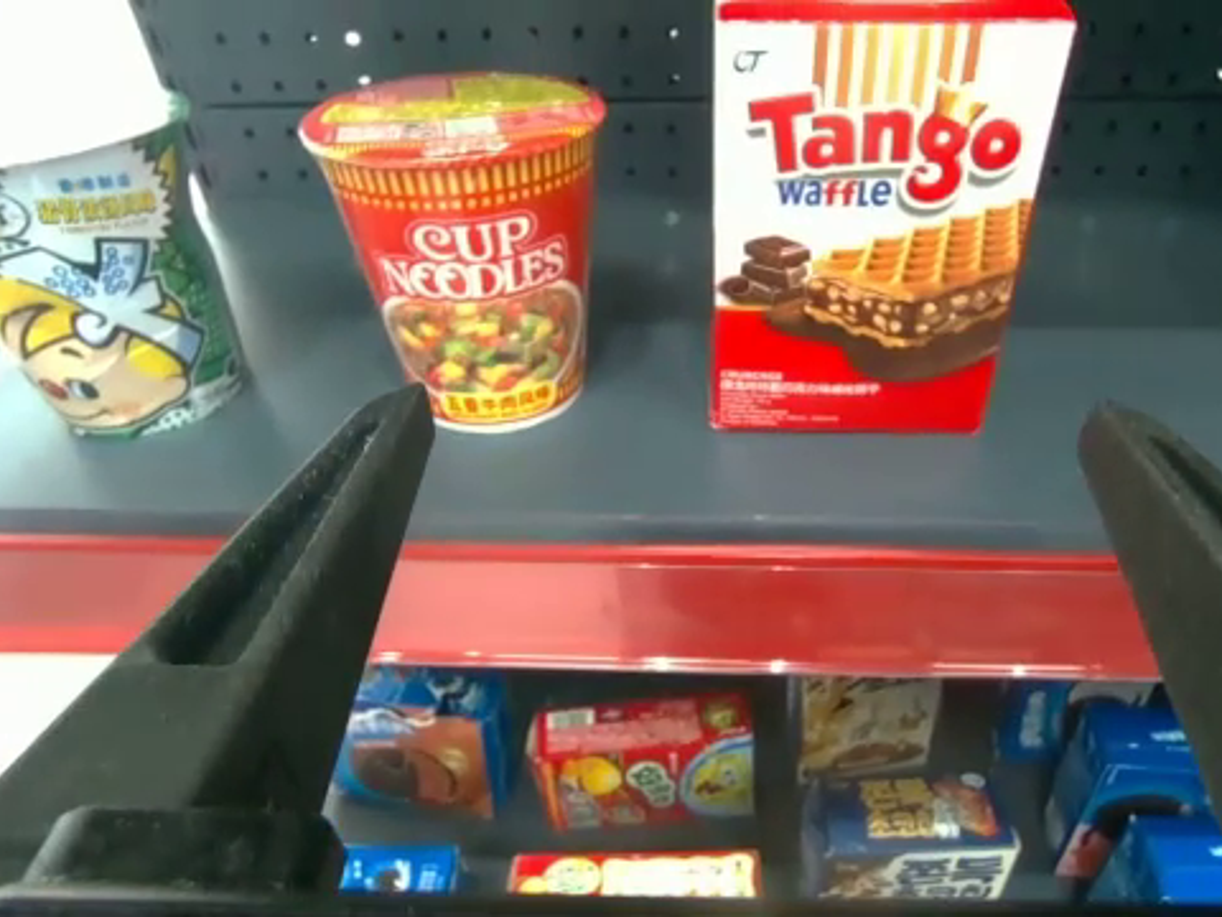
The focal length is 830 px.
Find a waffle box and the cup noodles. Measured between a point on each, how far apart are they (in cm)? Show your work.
Waffle box: pixel (889, 215), depth ~ 25.1 cm
Cup noodles: pixel (454, 243), depth ~ 25.2 cm
Offset across the image ~ 13.2 cm
Depth offset = 25.2 - 25.1 = 0.1 cm
Distance = sqrt(offset across the image**2 + depth offset**2) = sqrt(13.2**2 + 0.1**2) = 13.2 cm
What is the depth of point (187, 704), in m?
0.073
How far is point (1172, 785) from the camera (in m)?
0.527
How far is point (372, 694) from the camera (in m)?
0.605
